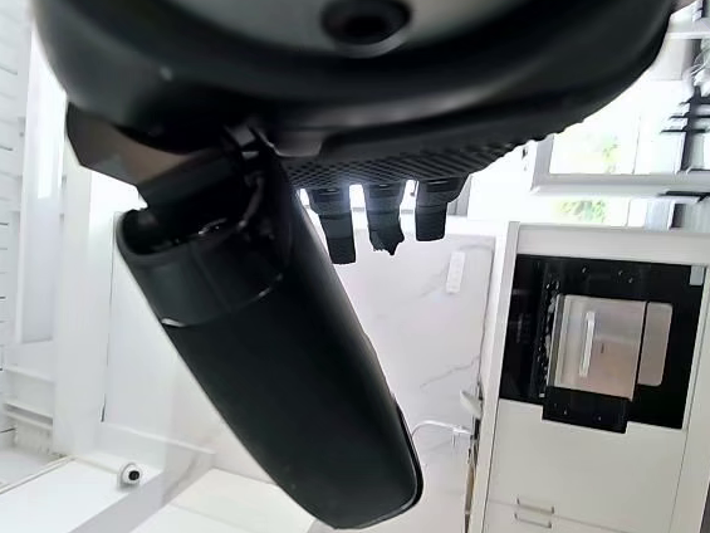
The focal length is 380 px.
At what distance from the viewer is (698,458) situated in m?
1.281

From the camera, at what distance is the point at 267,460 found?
0.073 metres

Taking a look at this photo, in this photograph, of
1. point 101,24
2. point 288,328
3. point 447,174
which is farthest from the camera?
point 447,174

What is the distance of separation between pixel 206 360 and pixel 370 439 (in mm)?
36

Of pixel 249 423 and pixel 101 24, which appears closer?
pixel 101 24

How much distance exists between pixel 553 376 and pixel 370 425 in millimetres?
1566

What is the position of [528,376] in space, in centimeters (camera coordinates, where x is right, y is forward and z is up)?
(64.7, 142.7, -41.4)

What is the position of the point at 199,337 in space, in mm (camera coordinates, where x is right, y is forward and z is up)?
(-26, 61, -12)

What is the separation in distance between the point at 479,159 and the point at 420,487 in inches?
3.28

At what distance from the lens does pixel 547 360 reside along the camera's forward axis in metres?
1.416

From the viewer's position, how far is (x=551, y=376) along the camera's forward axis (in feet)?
4.626

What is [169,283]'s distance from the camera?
5.7cm

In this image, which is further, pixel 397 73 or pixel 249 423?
pixel 249 423

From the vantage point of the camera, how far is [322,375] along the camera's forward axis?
6.6 centimetres

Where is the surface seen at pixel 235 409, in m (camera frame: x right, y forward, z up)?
(-0.022, 0.067, -0.026)

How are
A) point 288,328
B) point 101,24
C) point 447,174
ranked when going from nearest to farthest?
1. point 101,24
2. point 288,328
3. point 447,174

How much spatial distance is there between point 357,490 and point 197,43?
0.272 ft

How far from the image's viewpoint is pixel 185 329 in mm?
60

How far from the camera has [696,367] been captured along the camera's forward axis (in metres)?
1.297

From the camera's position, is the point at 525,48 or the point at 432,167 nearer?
the point at 525,48

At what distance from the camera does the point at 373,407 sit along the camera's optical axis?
7.5 cm
